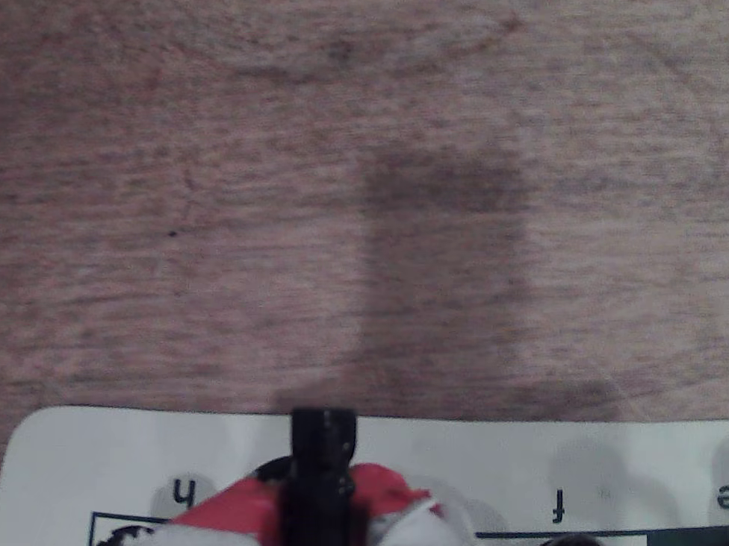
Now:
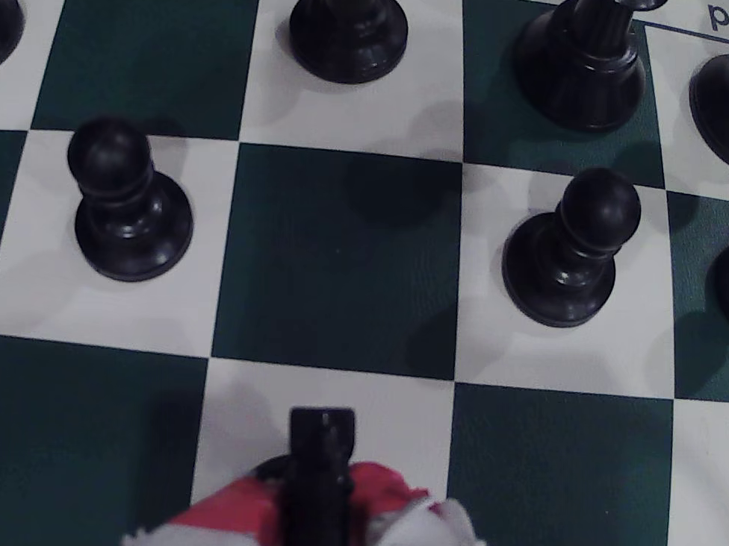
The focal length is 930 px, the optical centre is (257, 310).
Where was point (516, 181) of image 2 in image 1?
out of view
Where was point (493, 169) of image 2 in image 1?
out of view
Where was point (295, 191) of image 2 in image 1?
out of view
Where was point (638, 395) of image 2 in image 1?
out of view
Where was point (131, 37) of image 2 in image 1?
out of view
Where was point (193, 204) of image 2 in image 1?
out of view
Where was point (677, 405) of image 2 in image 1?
out of view
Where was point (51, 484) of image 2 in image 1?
out of view
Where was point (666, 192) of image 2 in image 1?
out of view
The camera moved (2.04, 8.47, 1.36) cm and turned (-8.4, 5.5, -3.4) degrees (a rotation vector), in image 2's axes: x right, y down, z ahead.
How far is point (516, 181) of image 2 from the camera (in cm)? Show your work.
Match in image 1: out of view, so can't triangulate
Depth ≈ 15.1 cm
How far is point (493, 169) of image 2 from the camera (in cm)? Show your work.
Match in image 1: out of view, so can't triangulate
Depth ≈ 15.2 cm
